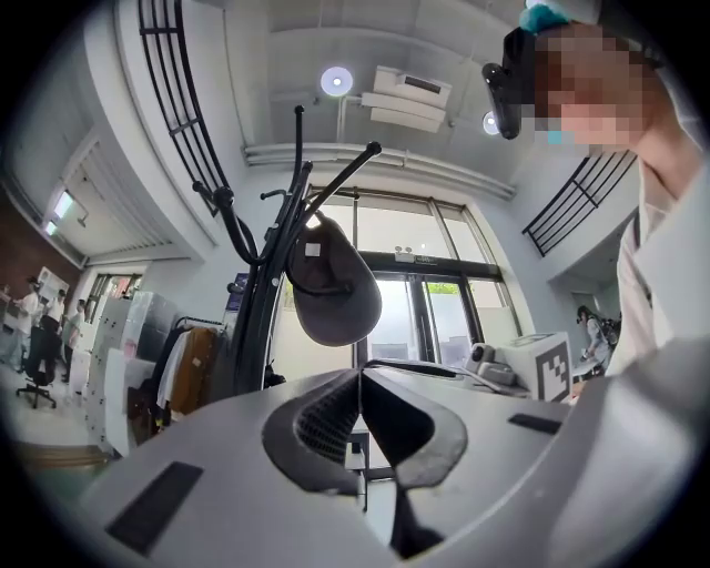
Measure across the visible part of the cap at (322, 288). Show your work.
Physical span: about 14.4 cm
Edges: (296, 307), (362, 260)
Apparent span = sqrt((362 - 296)^2 + (307 - 260)^2) = 81 px
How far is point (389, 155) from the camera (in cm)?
279.1
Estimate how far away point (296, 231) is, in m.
0.247
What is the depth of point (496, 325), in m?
2.099
